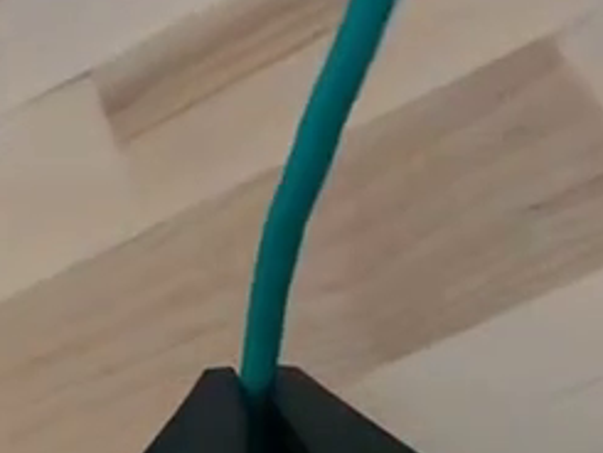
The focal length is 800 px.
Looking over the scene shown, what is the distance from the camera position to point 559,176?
0.150m

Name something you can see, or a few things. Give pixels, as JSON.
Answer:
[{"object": "green cord", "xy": [333, 121]}]

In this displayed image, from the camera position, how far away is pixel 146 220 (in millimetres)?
160

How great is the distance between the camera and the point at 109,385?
0.147m

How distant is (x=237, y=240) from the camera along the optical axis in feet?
0.507

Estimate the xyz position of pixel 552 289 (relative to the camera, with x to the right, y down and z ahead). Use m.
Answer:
(0.041, 0.011, 0.142)

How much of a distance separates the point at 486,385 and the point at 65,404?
7.6 cm

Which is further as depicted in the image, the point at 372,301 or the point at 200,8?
the point at 200,8

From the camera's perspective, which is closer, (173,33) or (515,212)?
(515,212)

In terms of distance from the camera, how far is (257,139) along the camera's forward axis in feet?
0.535

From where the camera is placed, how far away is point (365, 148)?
0.158 m

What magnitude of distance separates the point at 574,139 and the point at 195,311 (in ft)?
0.245

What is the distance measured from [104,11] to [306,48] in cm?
5.0

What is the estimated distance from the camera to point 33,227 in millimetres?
163

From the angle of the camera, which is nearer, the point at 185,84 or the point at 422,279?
the point at 422,279

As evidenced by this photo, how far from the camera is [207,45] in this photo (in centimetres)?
17.4

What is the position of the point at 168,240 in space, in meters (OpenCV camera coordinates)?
(-0.027, 0.003, 0.157)
